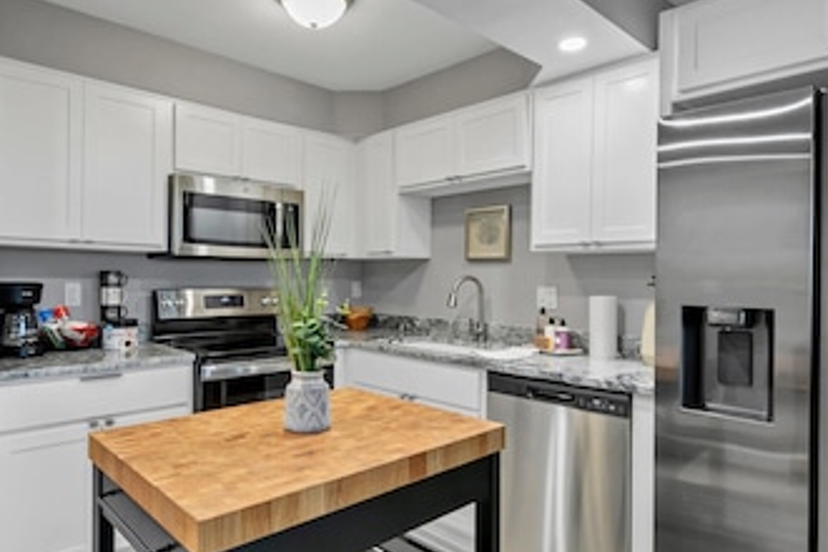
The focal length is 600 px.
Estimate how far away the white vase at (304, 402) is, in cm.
147.9
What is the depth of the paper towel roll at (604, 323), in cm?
290.0
